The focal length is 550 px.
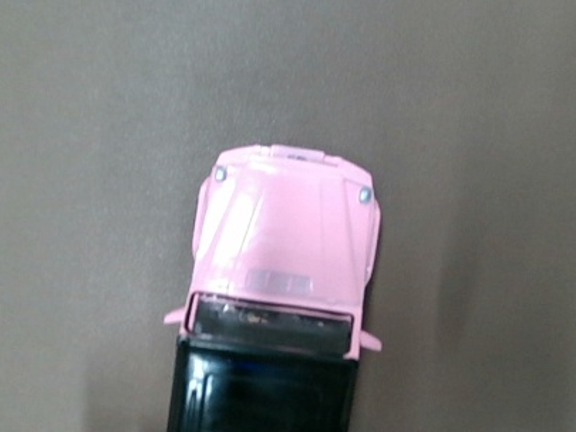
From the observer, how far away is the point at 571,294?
17.3 centimetres

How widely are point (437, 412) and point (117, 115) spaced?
0.138 m

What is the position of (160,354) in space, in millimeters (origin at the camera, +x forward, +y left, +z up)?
(173, 41, -44)

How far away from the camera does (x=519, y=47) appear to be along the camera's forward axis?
17.4 cm

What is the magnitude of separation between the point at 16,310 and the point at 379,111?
13.1cm

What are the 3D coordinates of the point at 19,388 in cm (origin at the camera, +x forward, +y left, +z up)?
(17.3, 8.7, -5.6)

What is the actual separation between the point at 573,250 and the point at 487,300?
0.104 ft

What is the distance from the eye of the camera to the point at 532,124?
0.174 m

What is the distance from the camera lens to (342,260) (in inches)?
5.41

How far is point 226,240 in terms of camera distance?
0.139 m

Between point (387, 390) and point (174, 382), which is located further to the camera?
point (387, 390)

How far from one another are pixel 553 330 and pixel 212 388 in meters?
0.112

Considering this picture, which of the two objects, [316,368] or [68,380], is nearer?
[316,368]

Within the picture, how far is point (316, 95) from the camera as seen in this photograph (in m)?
0.174

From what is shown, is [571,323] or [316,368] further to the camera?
[571,323]

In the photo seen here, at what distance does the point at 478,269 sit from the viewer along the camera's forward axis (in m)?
0.173

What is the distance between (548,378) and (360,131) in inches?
3.93

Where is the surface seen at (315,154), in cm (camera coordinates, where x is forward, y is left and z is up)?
(15.9, -0.8, 1.7)

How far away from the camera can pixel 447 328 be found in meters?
0.173

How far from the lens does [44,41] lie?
176 mm

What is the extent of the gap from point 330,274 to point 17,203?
0.105m
